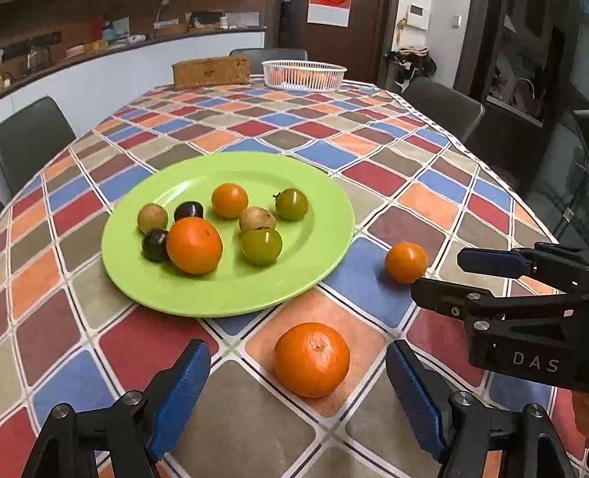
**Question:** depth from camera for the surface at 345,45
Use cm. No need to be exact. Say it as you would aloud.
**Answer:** one hundred eighty-nine centimetres

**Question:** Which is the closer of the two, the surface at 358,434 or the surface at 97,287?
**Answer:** the surface at 358,434

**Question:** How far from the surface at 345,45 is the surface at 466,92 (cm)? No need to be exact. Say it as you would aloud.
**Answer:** one hundred seven centimetres

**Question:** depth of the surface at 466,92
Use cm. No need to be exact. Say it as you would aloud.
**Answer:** one hundred forty centimetres

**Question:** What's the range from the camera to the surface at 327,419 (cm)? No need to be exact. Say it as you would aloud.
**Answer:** thirteen centimetres

